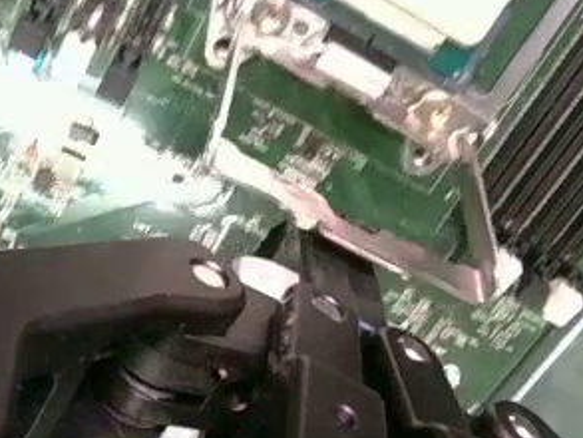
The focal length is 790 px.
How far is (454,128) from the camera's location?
19.8 centimetres

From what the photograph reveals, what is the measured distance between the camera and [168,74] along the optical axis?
0.191 m

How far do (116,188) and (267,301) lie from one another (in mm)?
85

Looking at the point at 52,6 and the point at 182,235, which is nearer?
the point at 52,6

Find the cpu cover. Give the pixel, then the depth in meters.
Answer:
(273, 16), 0.182 meters

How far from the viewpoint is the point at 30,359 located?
0.271ft

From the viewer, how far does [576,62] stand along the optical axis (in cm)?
19.6

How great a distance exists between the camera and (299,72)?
190 mm

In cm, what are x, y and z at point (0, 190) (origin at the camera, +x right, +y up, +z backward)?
(-7.4, 0.7, -20.0)

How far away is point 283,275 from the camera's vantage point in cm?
14.0

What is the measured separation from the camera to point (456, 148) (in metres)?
0.200

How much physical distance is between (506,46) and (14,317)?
14.4 centimetres

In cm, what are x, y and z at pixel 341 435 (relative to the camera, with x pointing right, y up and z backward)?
(0.6, -2.4, -8.7)

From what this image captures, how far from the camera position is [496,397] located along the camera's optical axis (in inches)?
9.30

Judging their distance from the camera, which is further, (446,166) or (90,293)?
(446,166)

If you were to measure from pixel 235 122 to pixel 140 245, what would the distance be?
8.9 cm

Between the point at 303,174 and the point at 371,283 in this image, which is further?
the point at 303,174

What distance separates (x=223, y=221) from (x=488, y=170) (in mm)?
69
